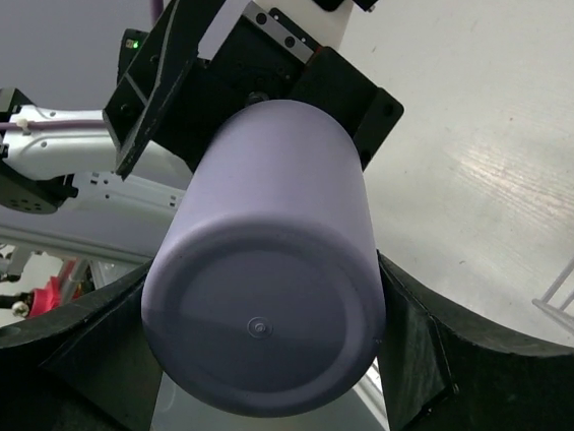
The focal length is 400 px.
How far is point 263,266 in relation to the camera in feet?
0.296

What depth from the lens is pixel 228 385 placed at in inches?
4.05

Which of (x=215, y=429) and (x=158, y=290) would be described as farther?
(x=215, y=429)

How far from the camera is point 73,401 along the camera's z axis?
0.072m

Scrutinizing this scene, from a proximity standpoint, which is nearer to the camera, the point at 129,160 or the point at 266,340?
the point at 266,340

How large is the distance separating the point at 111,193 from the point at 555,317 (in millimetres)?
501

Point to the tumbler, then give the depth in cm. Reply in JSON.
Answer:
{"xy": [264, 303], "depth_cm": 9.4}

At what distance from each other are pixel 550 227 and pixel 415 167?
18.4cm

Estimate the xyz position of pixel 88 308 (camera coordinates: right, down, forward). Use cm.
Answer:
(-4.4, 2.1, 9.0)

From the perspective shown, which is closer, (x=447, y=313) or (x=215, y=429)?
(x=447, y=313)

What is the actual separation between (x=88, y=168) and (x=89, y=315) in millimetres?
352

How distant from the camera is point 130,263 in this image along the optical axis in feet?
2.910

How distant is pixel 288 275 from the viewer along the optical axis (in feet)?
0.299

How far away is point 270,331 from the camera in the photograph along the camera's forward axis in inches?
3.79

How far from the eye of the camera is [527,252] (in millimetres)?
420

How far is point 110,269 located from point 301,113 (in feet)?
3.817

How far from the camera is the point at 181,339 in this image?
0.323ft

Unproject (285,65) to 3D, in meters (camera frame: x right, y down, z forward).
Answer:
(-0.001, -0.088, 0.232)
